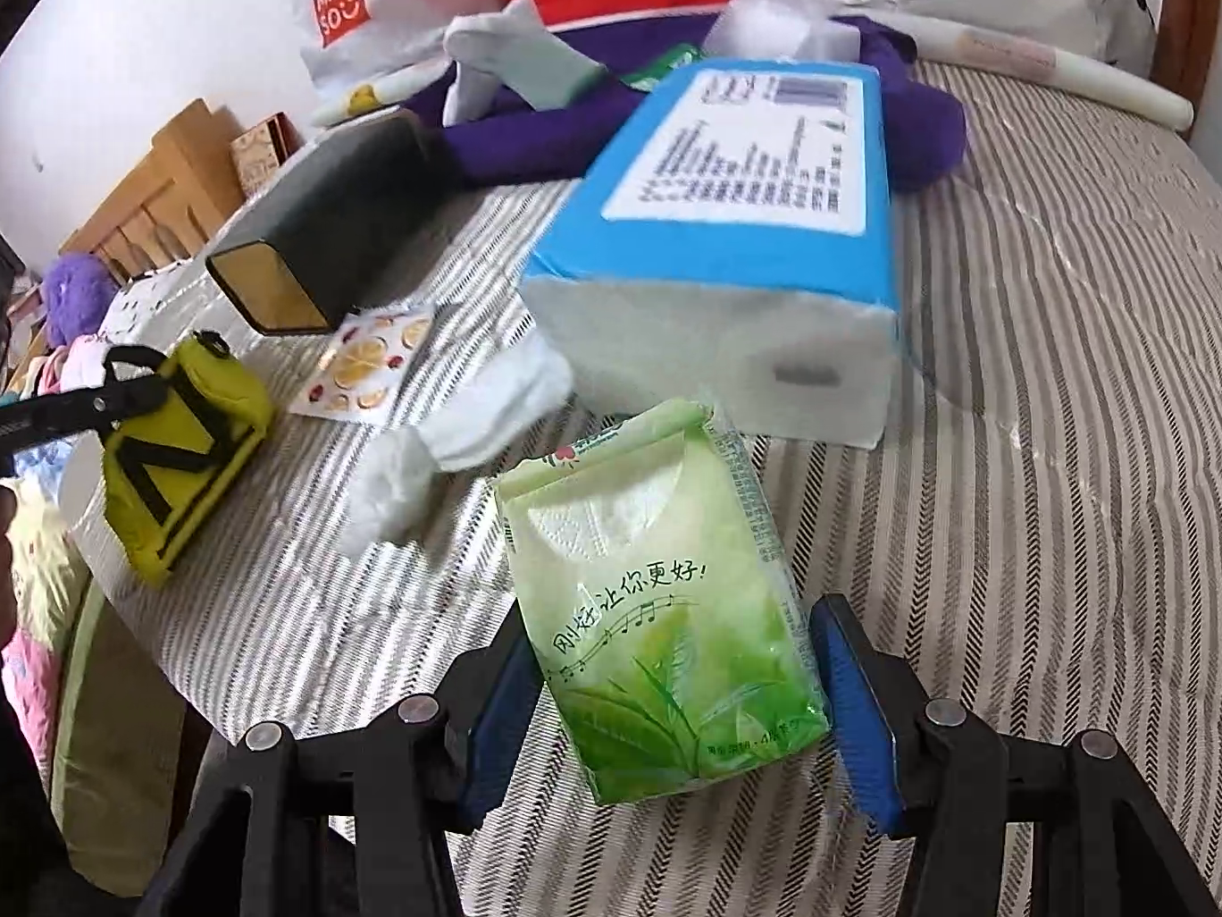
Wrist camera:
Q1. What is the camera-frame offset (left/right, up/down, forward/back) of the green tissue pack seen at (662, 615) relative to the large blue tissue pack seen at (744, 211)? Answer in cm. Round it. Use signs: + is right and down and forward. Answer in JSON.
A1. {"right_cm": -2, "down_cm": 9, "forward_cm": -2}

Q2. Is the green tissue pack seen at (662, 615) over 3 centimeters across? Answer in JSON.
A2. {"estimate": true}

